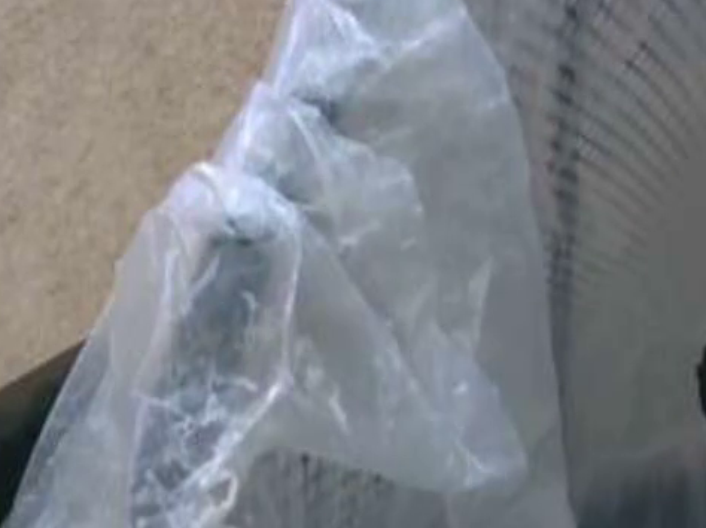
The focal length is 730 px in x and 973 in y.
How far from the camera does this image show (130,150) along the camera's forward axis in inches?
16.06

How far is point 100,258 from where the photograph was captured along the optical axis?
385mm

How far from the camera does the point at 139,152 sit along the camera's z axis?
0.41 metres

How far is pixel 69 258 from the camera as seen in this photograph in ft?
1.27

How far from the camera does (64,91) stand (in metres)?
0.43

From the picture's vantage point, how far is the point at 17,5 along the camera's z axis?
18.20 inches

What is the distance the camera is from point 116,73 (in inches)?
16.91
